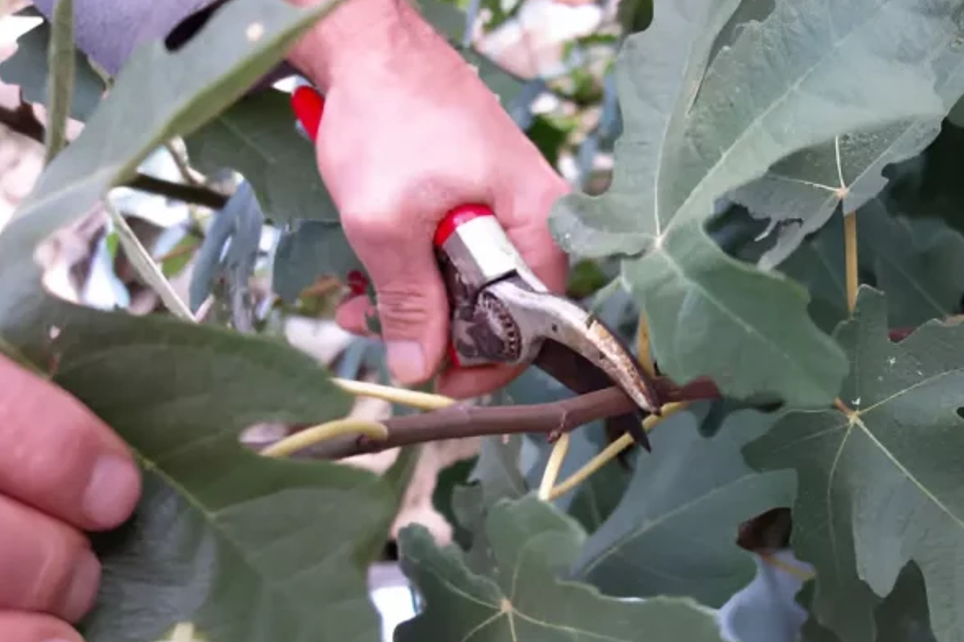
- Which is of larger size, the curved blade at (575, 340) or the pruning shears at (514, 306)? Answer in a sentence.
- Of the curved blade at (575, 340) and the pruning shears at (514, 306), the object with the longer maximum extent is the pruning shears.
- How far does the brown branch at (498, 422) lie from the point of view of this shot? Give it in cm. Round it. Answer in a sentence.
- The estimated depth of the brown branch at (498, 422) from the camera is 48 centimeters.
